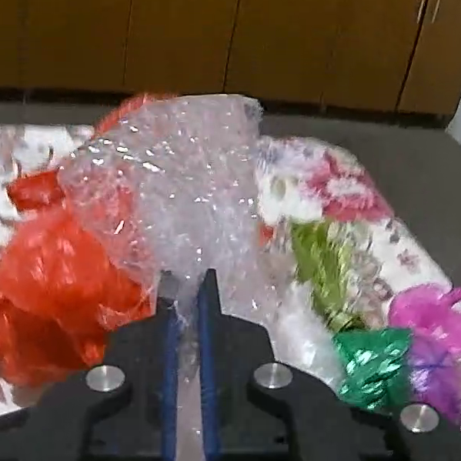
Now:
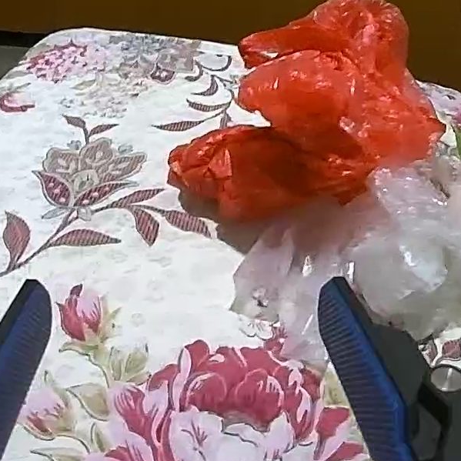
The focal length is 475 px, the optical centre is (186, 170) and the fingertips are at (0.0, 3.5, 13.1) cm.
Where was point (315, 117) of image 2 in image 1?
[67, 309]
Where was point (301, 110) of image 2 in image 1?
[51, 302]
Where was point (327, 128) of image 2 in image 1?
[82, 318]
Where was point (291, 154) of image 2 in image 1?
[59, 328]
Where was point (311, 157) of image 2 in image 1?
[74, 339]
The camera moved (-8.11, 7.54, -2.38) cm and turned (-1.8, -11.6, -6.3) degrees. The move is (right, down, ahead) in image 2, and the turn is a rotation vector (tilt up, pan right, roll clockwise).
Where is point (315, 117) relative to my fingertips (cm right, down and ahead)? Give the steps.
Same point in image 1: (67, 309)
Lens distortion: large, but it mostly cancels out here
Corrected for the turn = (67, 309) rotated by (1.8, 11.6, 6.3) degrees = (153, 281)
Disparity in y = 281 − 117 = 164 px
Pixels from centre = 281 − 170 = 111 px
Depth = (focal length × move down − pixels from centre × move ahead) / disparity = (475 × 7.54 − 111 × (-2.38)) / 164 = (3581.5 − (-264.18)) / 164 = 3845.68 / 164 = 23.4 cm
Right of the camera ≈ 6.5 cm
Down from the camera ≈ -2.7 cm
Offset = (right, down, depth) − fingertips = (6.5, -2.7, 23.4) − (0.0, 3.5, 13.1) = (6.5, -6.2, 10.3) cm
Between the fingers? no
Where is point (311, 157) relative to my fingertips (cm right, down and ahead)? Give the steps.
Same point in image 1: (74, 339)
Lens distortion: large, but it mostly cancels out here
Corrected for the turn = (74, 339) rotated by (1.8, 11.6, 6.3) degrees = (156, 310)
Disparity in x = 156 − 311 = -155 px
Pixels from centre = 156 − 186 = -30 px
Depth = (focal length × move right − pixels from centre × move ahead) / disparity = (475 × (-8.11) − (-30) × (-2.38)) / (-155) = (-3852.25 − 71.4) / (-155) = -3923.65 / (-155) = 25.3 cm
Right of the camera = (x − centre x) × depth / focal length = (311 − 186) × 25.3 / 475 = 6.7 cm
Down from the camera = (y − centre y) × depth / focal length = (157 − 170) × 25.3 / 475 = -0.7 cm
Offset = (right, down, depth) − fingertips = (6.7, -0.7, 25.3) − (0.0, 3.5, 13.1) = (6.7, -4.2, 12.2) cm
Between the fingers? no
